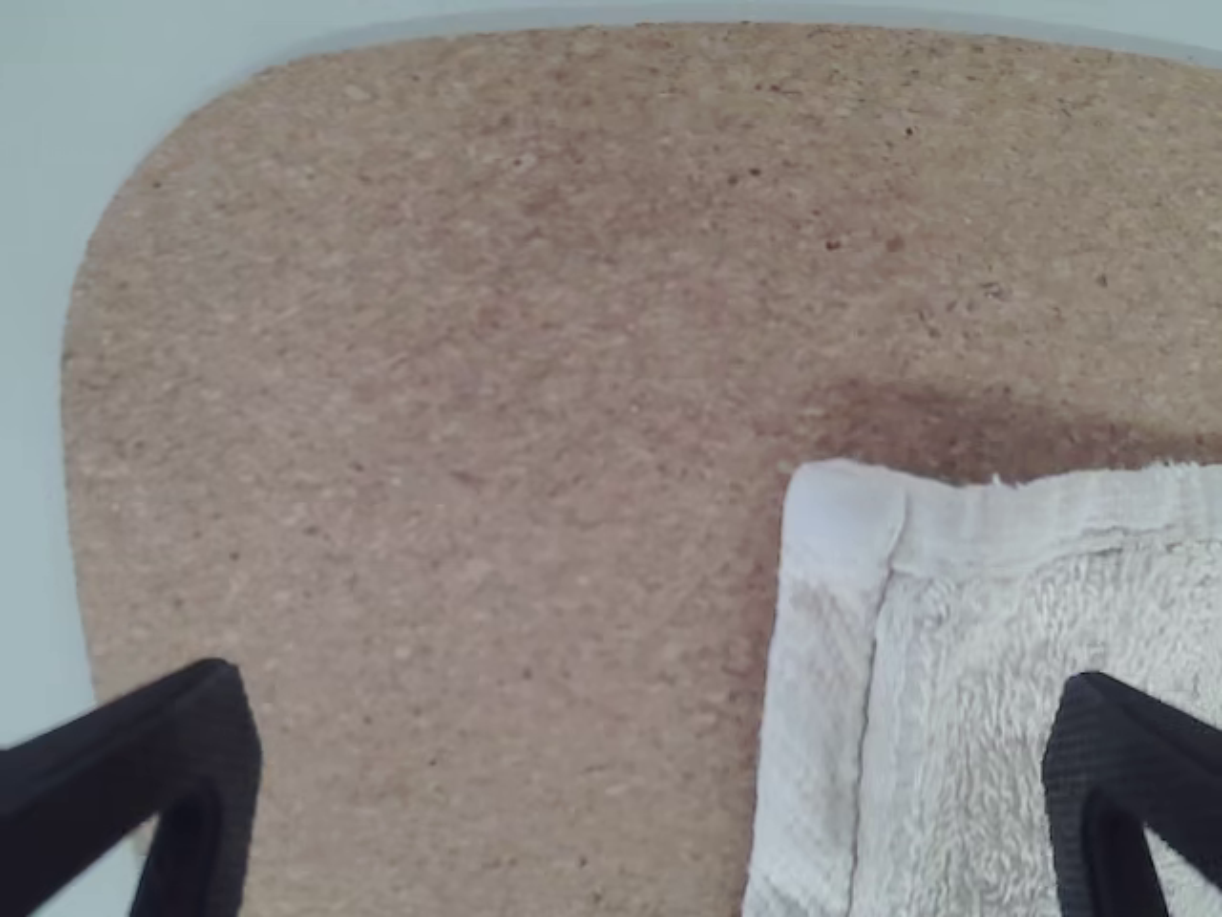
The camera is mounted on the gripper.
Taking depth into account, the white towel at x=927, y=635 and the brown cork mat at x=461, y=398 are 6.1 cm apart.
